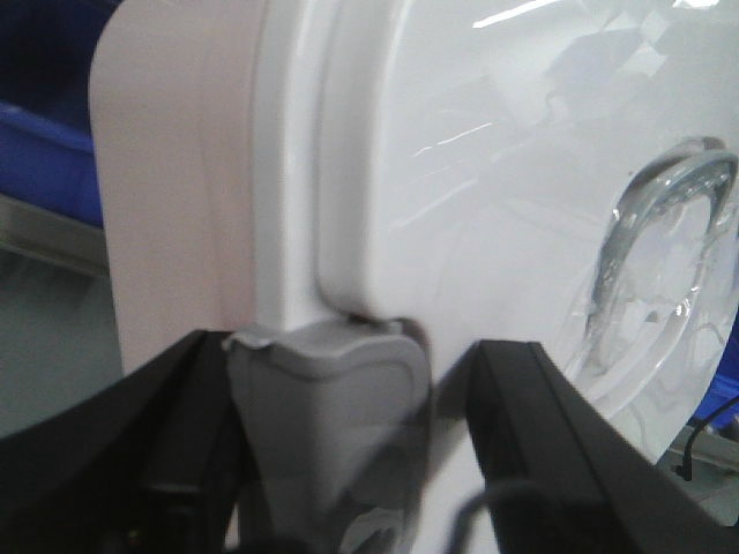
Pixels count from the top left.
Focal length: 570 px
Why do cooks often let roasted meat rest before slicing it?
Resting helps the meat hold on to more of its juices when it is cut.
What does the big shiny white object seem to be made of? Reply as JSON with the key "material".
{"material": "plastic"}
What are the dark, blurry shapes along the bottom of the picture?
My gripper's fingers
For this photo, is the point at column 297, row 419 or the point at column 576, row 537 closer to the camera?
the point at column 576, row 537
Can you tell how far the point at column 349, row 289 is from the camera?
93 millimeters
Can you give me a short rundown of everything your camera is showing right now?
A glossy white object with rounded edges and a shiny, curved raised part fills most of the view, very close to the camera. My dark gripper fingers are at the bottom, with a grey block-shaped part between them. Behind, there is a grey surface and something blue at the left and right edges.
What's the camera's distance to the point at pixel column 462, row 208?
107 millimeters
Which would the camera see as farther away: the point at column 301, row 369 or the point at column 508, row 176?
the point at column 508, row 176
